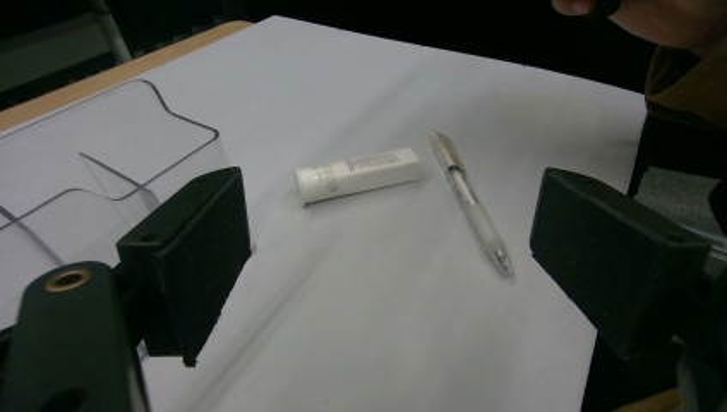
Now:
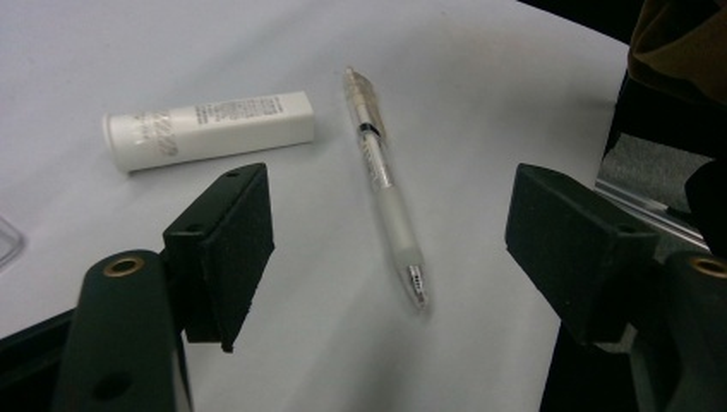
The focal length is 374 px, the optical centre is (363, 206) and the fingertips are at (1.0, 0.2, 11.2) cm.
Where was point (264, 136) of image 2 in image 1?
[389, 177]
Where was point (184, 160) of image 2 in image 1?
[339, 194]
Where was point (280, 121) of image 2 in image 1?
[398, 167]
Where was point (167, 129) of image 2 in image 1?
[331, 175]
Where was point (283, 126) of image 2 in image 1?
[400, 170]
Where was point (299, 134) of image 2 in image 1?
[409, 175]
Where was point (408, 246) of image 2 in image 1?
[493, 239]
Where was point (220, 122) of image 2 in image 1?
[362, 169]
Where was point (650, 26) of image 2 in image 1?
[658, 76]
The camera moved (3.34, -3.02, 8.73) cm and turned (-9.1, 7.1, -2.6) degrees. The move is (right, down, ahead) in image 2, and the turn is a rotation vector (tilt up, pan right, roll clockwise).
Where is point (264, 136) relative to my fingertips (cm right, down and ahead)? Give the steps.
Same point in image 1: (389, 177)
Lens distortion: small
Without the rotation = (389, 177) rotated by (9.1, -7.1, 2.6) degrees = (345, 116)
Shift in x = 345 - 264 = 81 px
Pixels from centre = 345 - 363 = -18 px
Depth = (focal length * move right - pixels from centre * move ahead) / shift = (374 * 3.34 - (-18) * 8.73) / 81 = (1249.16 - (-157.14)) / 81 = 1406.3 / 81 = 17.4 cm
Right of the camera = (x - centre x) * depth / focal length = (264 - 363) * 17.4 / 374 = -4.6 cm
Down from the camera = (y - centre y) * depth / focal length = (136 - 206) * 17.4 / 374 = -3.3 cm
Offset = (right, down, depth) - fingertips = (-4.6, -3.3, 17.4) - (1.0, 0.2, 11.2) = (-5.6, -3.5, 6.2) cm
Between the fingers? no
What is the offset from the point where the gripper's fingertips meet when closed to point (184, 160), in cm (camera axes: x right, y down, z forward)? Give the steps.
Same point in image 1: (339, 194)
Lens distortion: small
Without the rotation = (339, 194) rotated by (9.1, -7.1, 2.6) degrees = (293, 131)
Shift in x = 293 - 184 = 109 px
Pixels from centre = 293 - 363 = -70 px
Depth = (focal length * move right - pixels from centre * move ahead) / shift = (374 * 3.34 - (-70) * 8.73) / 109 = (1249.16 - (-611.1)) / 109 = 1860.26 / 109 = 17.1 cm
Right of the camera = (x - centre x) * depth / focal length = (184 - 363) * 17.1 / 374 = -8.2 cm
Down from the camera = (y - centre y) * depth / focal length = (160 - 206) * 17.1 / 374 = -2.1 cm
Offset = (right, down, depth) - fingertips = (-8.2, -2.1, 17.1) - (1.0, 0.2, 11.2) = (-9.2, -2.3, 5.9) cm
Between the fingers? no
